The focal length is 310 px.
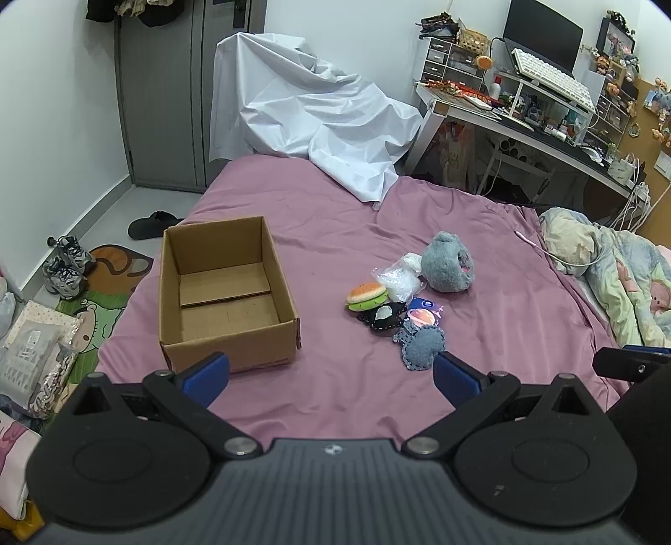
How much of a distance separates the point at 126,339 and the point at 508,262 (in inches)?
28.43

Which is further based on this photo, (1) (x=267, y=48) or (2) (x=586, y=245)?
(1) (x=267, y=48)

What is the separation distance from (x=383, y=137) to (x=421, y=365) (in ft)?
2.267

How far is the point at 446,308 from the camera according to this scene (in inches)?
18.61

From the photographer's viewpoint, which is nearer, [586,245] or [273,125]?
[586,245]

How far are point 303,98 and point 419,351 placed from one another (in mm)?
826

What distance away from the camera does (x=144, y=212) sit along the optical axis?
4.220 feet

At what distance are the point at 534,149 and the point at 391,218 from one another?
0.891 meters

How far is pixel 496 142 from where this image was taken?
3.184 ft

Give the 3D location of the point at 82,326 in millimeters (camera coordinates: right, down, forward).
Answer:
(-859, 163, 812)

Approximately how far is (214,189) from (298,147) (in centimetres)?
26.6

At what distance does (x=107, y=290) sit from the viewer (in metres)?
0.940

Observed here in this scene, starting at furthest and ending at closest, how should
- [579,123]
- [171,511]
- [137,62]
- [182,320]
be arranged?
1. [137,62]
2. [579,123]
3. [182,320]
4. [171,511]

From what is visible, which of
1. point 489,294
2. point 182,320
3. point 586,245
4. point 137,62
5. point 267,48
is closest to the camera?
point 182,320

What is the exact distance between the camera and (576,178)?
1.101 metres

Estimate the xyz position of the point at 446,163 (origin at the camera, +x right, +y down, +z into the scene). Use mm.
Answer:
(422, -428, 1045)

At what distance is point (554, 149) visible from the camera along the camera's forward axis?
679 millimetres

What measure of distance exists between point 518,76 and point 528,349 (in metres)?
0.871

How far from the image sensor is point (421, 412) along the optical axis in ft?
1.153

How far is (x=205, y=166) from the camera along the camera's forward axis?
1.358 metres

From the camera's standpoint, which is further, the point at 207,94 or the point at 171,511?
the point at 207,94

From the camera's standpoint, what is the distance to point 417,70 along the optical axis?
89.2cm

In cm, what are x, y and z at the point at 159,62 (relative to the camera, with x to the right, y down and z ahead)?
(-77.1, -97.1, 98.2)
